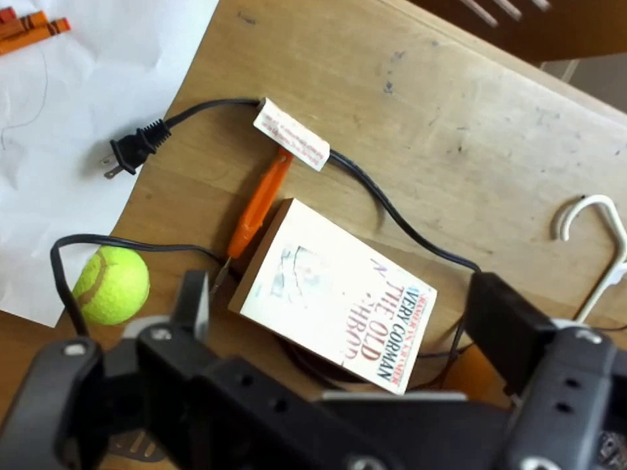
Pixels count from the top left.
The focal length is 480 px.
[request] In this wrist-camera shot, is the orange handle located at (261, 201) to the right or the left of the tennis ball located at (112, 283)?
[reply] right
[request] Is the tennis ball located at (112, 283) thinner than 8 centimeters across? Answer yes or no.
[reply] yes
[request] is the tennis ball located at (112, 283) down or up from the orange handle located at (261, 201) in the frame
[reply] down
